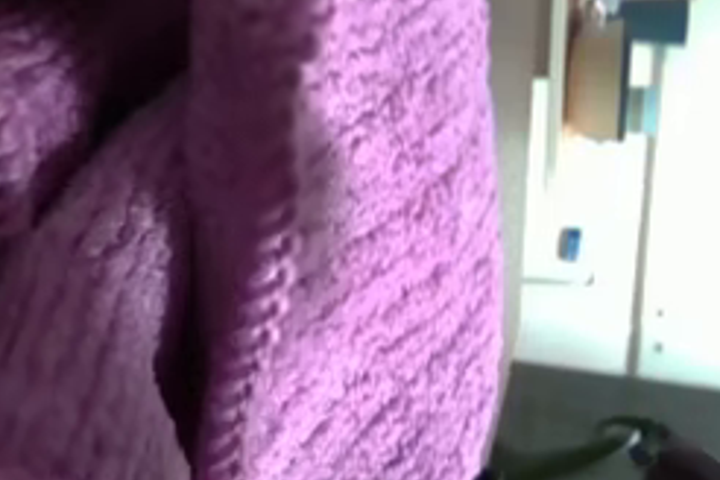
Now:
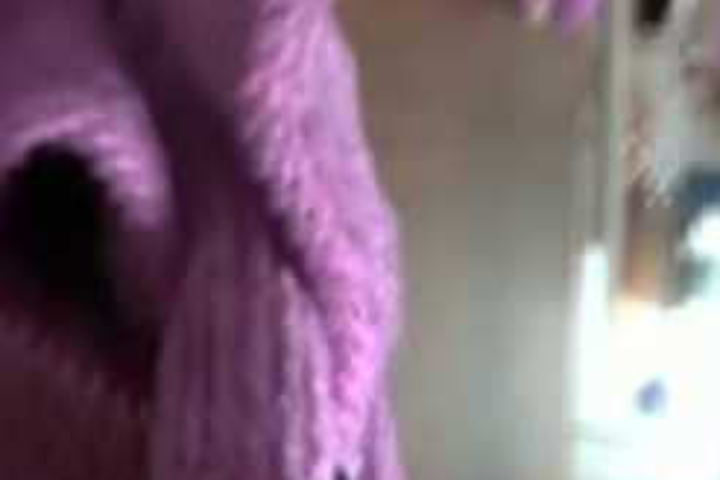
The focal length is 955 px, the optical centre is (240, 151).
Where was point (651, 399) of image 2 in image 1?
[573, 240]
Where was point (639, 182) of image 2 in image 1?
[579, 11]
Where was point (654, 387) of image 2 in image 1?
[575, 231]
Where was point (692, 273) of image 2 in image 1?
[630, 104]
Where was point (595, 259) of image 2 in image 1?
[538, 89]
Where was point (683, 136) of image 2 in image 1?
out of view
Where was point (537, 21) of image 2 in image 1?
out of view
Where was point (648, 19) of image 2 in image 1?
out of view
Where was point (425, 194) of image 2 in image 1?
out of view
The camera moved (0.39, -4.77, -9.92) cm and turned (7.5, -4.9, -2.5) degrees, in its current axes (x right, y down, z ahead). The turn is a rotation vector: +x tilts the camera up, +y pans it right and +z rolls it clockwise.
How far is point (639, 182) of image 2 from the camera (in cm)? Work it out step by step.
Same point in image 1: (579, 11)
Lens distortion: small
With the camera's turn undone = (579, 11) rotated by (-7.5, 4.9, 2.5) degrees = (674, 151)
Shift in x = 674 - 639 = 35 px
Pixels from centre = 674 - 240 = 434 px
Depth = (focal length * move right - pixels from centre * move ahead) / shift = (955 * 0.39 - 434 * (-9.92)) / 35 = (372.45 - (-4305.28)) / 35 = 4677.73 / 35 = 133.6 cm
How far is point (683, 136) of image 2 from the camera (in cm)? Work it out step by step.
Same point in image 1: out of view, so can't triangulate
Depth by eye ~ 179.0 cm
